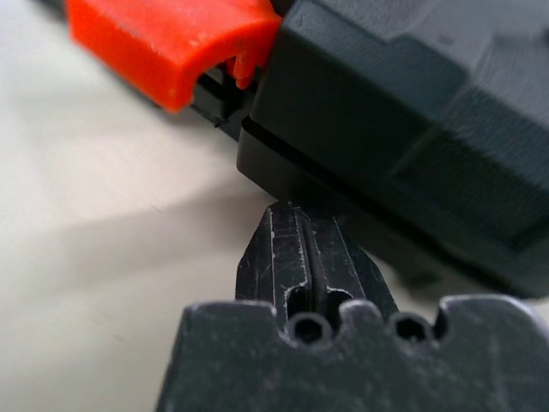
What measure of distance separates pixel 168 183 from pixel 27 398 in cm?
6.4

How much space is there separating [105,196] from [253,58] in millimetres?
64

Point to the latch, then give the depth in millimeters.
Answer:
(164, 43), 55 millimeters

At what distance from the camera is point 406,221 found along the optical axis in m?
0.076

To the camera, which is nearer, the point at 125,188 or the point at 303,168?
the point at 303,168

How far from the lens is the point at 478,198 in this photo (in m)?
0.062

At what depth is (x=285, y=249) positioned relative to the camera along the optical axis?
68 millimetres

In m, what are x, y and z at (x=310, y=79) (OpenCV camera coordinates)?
(0.007, -0.023, 0.063)

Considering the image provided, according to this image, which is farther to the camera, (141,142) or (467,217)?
(141,142)

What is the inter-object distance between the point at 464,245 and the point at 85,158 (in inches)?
4.25

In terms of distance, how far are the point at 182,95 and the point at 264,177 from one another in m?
0.045

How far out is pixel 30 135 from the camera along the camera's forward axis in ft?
0.346

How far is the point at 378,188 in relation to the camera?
72 mm

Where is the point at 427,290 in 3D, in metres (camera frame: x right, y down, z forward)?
(0.043, 0.023, 0.091)

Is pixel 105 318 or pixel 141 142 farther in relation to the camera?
pixel 141 142

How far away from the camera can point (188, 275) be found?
9.4cm

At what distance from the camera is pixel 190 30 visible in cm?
5.6

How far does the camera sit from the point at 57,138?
0.107 meters
